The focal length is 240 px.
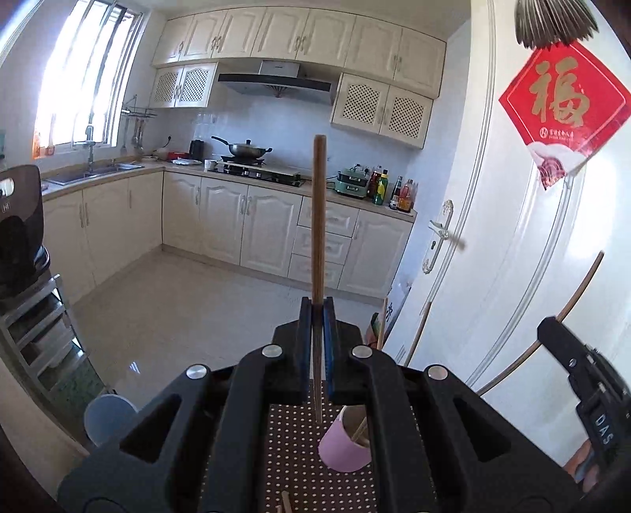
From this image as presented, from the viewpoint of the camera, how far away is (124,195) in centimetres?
124.5

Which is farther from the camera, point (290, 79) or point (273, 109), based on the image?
point (273, 109)

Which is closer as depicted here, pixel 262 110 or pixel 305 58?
pixel 305 58

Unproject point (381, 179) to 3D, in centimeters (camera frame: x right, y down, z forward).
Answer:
(46.8, -47.2, 170.7)

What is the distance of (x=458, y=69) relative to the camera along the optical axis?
109.0 centimetres

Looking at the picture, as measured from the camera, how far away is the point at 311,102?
5.947 feet

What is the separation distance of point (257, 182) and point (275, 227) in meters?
0.34

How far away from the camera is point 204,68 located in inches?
59.82

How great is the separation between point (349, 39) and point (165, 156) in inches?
75.65

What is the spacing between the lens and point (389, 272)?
177.1 cm

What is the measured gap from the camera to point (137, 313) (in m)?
1.12

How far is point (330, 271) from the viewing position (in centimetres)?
180.9

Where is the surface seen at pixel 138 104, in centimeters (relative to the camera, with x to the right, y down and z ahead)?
(-163.6, -127.5, 151.3)

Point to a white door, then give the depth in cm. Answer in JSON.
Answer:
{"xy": [512, 236], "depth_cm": 39.9}

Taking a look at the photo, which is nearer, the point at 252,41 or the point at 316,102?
the point at 252,41

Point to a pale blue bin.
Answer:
(108, 418)

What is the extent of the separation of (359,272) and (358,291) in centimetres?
16.8

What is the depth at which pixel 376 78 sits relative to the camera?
58.04 inches

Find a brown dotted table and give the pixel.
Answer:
(292, 454)

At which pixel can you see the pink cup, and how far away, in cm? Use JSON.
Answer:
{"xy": [344, 450], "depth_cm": 19.8}

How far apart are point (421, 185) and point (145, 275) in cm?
209.9

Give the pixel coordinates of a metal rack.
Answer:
(35,339)

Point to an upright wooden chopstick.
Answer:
(319, 221)
